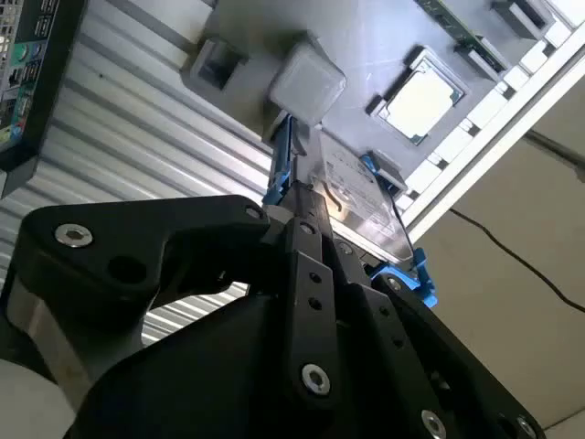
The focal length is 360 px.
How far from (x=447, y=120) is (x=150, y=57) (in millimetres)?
252

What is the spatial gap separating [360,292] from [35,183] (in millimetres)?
365

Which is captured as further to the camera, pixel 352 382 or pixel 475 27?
pixel 475 27

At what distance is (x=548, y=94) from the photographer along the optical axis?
0.31m

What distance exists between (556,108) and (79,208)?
1410mm

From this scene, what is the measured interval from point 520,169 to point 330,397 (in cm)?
141.6

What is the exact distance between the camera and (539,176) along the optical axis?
1.24m

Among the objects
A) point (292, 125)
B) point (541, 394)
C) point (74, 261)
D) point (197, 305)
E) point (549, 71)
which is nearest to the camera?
point (74, 261)

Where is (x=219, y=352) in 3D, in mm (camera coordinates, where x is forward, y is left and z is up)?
(71, 14, -27)

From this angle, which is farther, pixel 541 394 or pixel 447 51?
pixel 541 394

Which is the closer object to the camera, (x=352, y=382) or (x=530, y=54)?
(x=352, y=382)

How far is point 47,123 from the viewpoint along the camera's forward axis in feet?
1.03

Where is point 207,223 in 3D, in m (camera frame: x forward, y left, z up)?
(0.095, 0.022, -0.002)

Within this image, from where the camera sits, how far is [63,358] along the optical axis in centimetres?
6.6

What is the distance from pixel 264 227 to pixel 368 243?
0.340ft

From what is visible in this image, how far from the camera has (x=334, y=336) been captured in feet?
0.26

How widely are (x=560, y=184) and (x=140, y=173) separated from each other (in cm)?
142.7

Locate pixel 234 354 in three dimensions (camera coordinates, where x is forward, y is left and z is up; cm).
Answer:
(7.2, 1.1, -2.8)

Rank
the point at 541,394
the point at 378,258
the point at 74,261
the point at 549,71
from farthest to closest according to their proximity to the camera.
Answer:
the point at 541,394 → the point at 549,71 → the point at 378,258 → the point at 74,261

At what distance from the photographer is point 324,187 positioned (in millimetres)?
217

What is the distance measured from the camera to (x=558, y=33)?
0.28 metres

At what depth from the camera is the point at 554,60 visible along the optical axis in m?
0.29

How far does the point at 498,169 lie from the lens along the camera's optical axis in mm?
1229
